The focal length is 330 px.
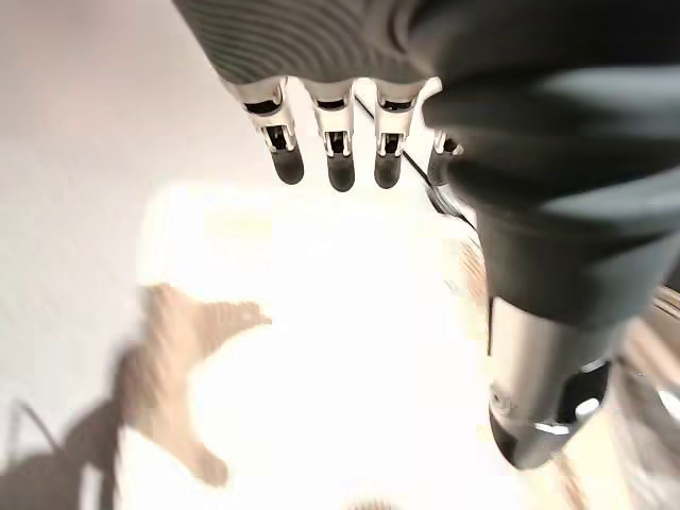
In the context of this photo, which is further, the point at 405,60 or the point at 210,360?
the point at 210,360

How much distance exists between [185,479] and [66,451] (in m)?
0.065

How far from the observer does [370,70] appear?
0.249 ft

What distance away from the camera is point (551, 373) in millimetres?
70

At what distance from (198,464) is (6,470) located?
93mm

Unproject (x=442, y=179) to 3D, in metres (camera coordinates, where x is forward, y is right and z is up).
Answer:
(0.154, 0.044, 0.044)

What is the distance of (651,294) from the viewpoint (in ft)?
0.188

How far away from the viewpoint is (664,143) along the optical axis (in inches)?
1.67

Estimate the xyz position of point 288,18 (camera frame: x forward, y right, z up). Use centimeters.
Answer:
(6.6, -1.2, 5.1)

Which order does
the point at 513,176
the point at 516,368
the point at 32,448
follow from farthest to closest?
1. the point at 32,448
2. the point at 516,368
3. the point at 513,176

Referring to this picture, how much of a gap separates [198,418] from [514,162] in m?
0.205

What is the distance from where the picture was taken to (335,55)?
72mm

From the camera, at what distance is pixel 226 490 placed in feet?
0.587

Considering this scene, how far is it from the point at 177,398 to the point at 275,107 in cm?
16.8

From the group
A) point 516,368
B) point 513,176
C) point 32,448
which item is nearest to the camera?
point 513,176

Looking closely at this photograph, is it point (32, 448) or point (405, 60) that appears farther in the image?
point (32, 448)

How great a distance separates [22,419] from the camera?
17.7 centimetres

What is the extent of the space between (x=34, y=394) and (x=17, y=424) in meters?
0.016

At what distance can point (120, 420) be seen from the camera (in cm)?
18.9

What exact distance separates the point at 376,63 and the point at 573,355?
7.4 cm

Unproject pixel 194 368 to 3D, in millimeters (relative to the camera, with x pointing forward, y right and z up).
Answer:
(203, -93, -57)

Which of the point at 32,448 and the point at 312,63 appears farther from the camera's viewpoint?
the point at 32,448

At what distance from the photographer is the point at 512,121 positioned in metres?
0.048
